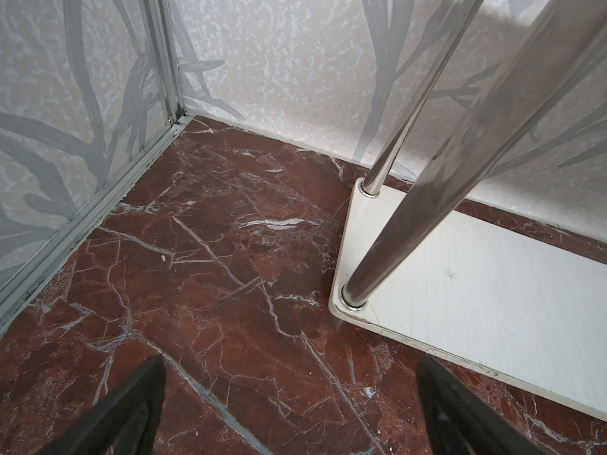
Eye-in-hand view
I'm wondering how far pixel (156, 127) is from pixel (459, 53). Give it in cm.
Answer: 53.8 cm
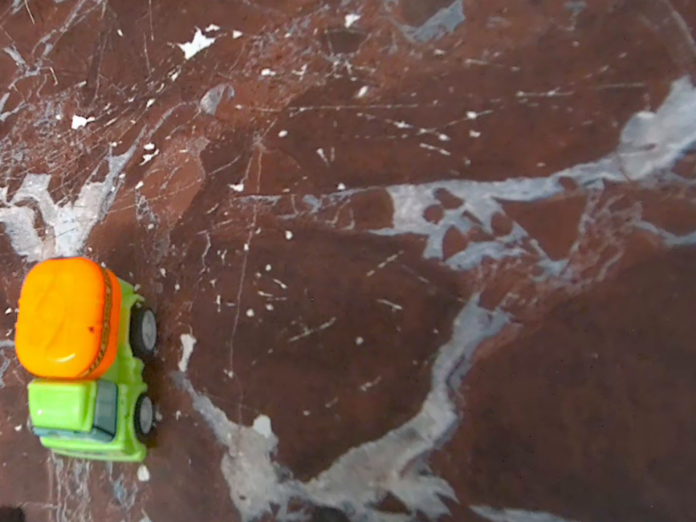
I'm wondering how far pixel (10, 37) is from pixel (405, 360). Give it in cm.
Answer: 19.0 cm
